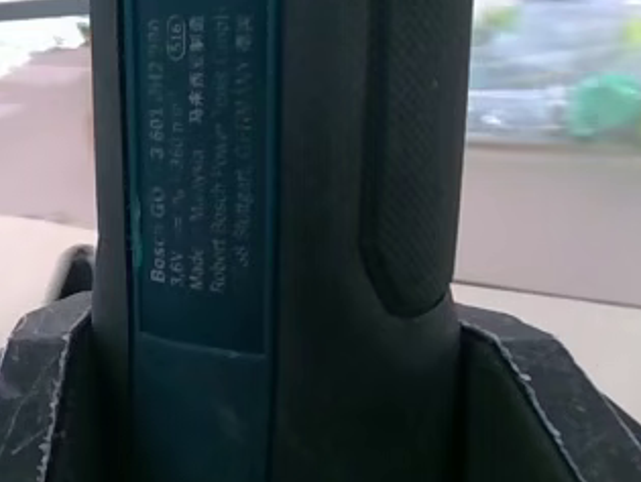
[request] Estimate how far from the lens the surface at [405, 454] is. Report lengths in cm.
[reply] Roughly 7.5 centimeters.
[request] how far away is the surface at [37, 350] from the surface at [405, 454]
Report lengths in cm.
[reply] ~3.6 centimeters
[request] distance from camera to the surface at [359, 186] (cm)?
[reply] It's about 6.6 centimeters away.
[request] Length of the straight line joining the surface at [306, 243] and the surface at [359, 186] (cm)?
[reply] It's about 0.6 centimeters.
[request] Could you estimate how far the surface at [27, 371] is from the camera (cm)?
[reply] The camera is 6.9 centimeters from the surface at [27, 371].
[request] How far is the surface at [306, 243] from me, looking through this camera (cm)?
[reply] The camera is 6.6 centimeters from the surface at [306, 243].
